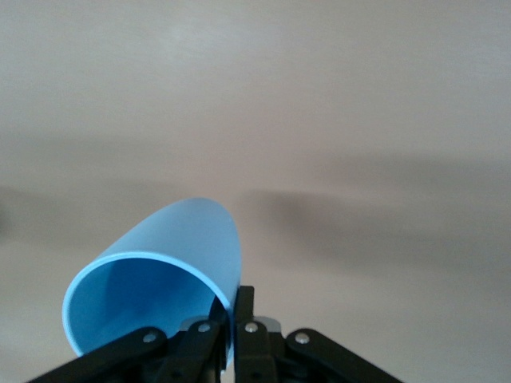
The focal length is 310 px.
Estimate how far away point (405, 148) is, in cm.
30.9
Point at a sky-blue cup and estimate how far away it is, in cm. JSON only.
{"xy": [158, 278], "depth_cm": 18.4}
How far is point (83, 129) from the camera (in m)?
0.352
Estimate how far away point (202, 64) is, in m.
0.312
